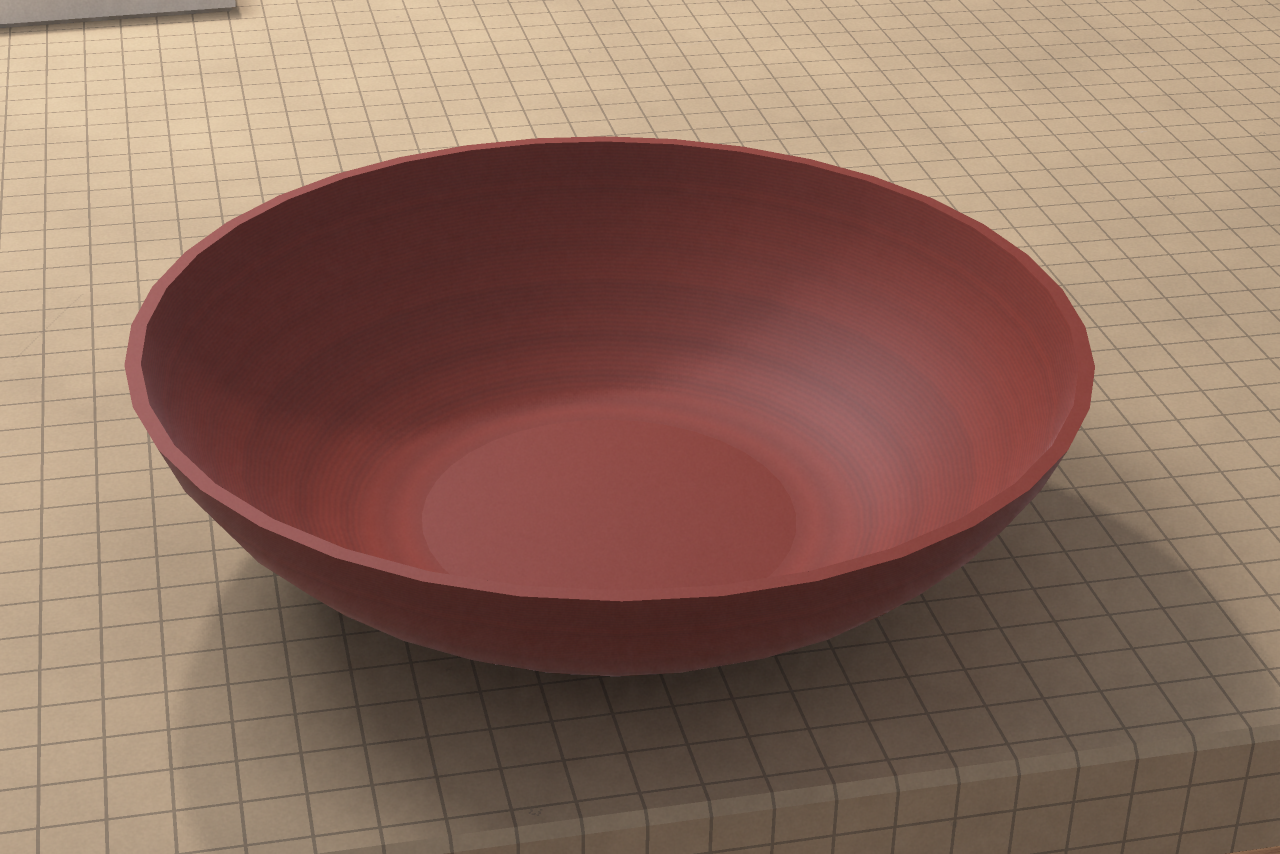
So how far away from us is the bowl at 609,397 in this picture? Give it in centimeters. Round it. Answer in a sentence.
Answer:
The bowl at 609,397 lies at roughly 49 cm from the camera.
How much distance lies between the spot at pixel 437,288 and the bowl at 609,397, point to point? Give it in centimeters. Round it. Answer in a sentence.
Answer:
Taking depth into account, the spot at pixel 437,288 and the bowl at 609,397 are 5 cm apart.
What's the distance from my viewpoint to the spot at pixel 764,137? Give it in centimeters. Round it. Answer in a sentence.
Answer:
Seen from the camera, the spot at pixel 764,137 lies at a depth of 63 cm.
